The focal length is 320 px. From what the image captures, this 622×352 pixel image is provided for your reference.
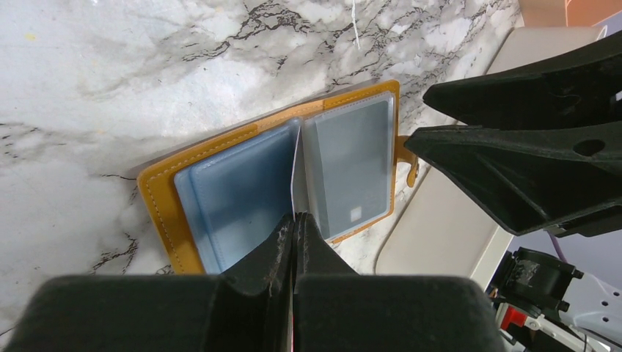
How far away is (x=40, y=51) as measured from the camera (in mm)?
93

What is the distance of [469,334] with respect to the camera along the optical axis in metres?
0.030

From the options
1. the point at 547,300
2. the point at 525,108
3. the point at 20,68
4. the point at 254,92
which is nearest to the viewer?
the point at 20,68

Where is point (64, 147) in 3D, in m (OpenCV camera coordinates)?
(-0.083, -0.011, 0.104)

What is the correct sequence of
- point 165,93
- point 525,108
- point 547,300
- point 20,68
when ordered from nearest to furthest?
point 20,68
point 165,93
point 525,108
point 547,300

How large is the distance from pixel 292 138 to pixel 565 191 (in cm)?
13.5

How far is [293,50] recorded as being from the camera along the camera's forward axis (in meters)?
0.156

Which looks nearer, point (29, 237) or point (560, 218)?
point (29, 237)

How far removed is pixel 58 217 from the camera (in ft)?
0.359

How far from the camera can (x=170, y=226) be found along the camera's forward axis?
13.5cm

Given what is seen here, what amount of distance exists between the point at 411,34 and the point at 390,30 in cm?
2.7

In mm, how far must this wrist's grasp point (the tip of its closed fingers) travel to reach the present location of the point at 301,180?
39

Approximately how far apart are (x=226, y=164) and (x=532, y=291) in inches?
18.71

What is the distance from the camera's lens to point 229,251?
0.524ft

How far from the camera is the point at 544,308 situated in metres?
0.414

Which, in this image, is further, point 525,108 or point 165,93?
point 525,108

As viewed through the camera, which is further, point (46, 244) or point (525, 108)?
point (525, 108)

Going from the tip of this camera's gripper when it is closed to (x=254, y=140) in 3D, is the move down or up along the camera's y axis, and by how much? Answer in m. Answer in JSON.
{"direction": "up", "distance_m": 0.037}

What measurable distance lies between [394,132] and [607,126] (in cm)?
10.0

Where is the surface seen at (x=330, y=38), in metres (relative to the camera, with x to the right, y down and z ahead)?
(0.009, -0.076, 0.170)

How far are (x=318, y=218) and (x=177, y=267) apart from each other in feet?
0.287

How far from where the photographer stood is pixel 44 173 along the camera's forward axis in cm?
10.3

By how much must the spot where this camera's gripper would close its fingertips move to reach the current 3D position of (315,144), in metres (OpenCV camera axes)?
(0.008, -0.038, 0.025)

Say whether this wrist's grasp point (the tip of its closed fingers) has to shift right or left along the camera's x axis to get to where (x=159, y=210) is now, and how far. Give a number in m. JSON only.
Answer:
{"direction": "left", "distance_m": 0.056}

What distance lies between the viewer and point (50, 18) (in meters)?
0.092

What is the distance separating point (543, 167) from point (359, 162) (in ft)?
0.307

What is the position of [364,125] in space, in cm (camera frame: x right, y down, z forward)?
(2.9, -3.2, 18.6)
